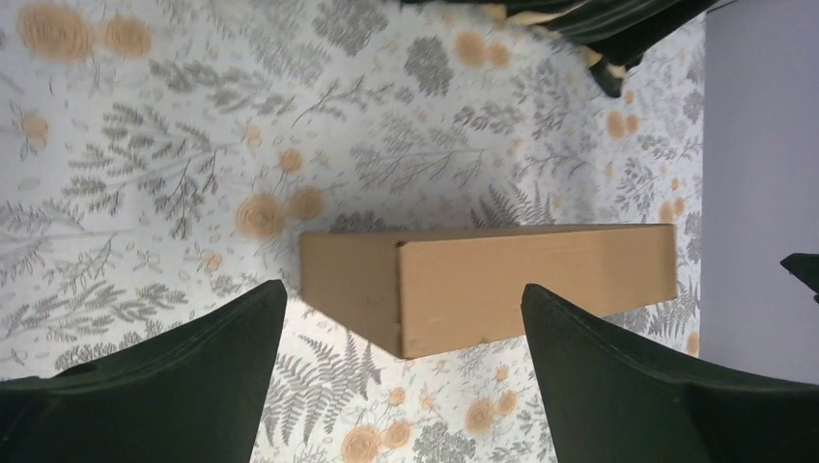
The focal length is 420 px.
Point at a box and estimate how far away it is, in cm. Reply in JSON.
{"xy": [422, 289], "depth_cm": 21.5}
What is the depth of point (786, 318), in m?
0.668
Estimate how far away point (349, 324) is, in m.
0.269
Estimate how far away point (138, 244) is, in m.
0.305
